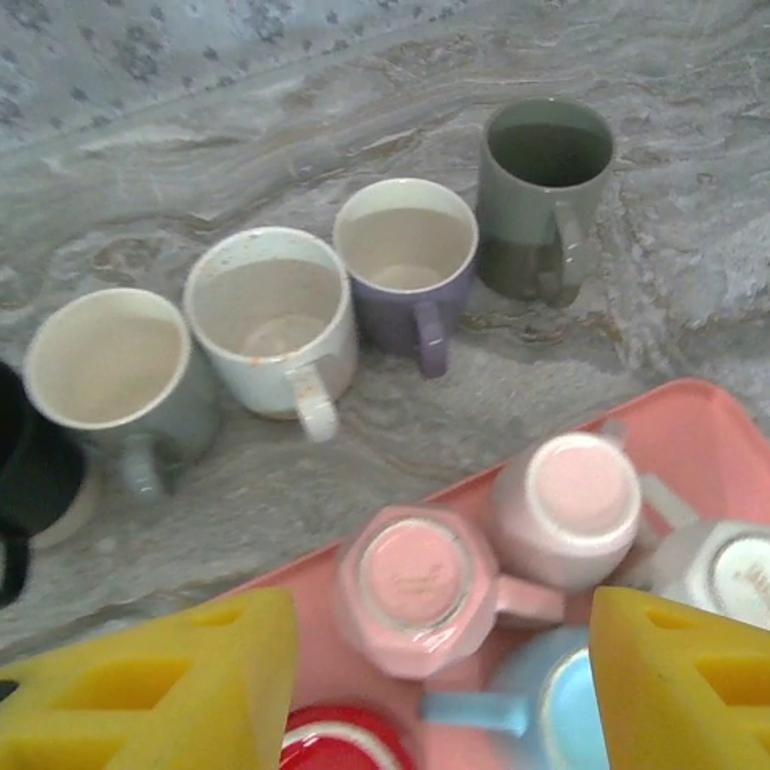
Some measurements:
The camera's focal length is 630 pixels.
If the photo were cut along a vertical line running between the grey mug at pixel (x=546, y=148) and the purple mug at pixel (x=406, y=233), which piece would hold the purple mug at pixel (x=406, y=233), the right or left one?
left
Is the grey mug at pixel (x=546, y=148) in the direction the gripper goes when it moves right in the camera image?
yes
